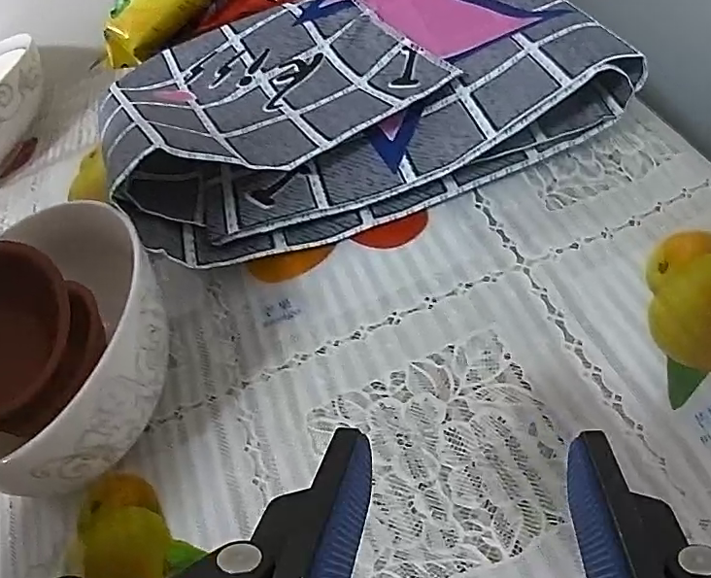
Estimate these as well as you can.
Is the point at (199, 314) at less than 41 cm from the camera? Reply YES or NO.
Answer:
YES.
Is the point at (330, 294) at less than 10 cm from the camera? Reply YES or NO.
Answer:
NO.
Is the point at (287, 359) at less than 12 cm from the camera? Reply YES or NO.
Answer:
NO.
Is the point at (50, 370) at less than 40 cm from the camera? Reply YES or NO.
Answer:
YES.
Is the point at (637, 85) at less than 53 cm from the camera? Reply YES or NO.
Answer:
YES.
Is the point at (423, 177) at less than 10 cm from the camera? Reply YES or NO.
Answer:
NO.
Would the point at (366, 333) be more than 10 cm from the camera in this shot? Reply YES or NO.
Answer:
YES.
